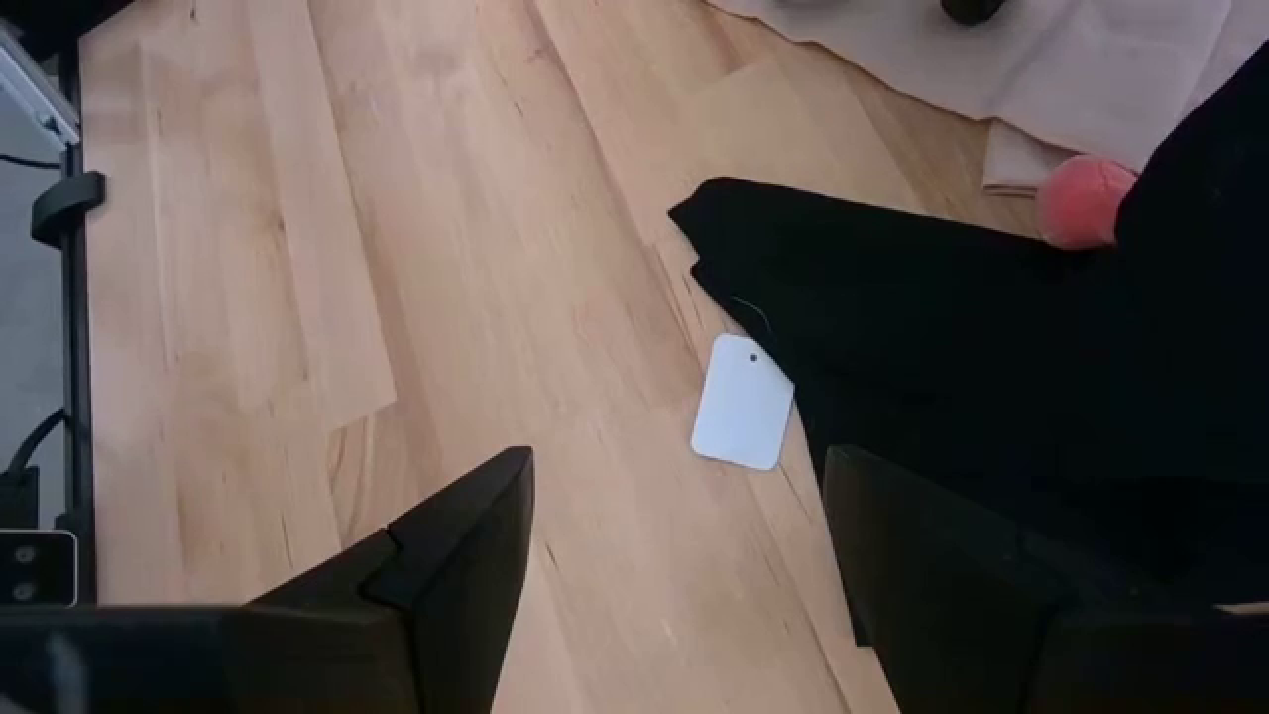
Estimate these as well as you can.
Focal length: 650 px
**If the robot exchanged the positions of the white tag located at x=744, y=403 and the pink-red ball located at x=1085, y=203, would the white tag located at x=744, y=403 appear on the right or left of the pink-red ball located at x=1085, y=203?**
right

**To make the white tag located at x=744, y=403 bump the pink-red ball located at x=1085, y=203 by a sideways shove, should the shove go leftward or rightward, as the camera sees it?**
rightward

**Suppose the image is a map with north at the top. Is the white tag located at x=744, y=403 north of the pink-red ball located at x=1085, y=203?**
no

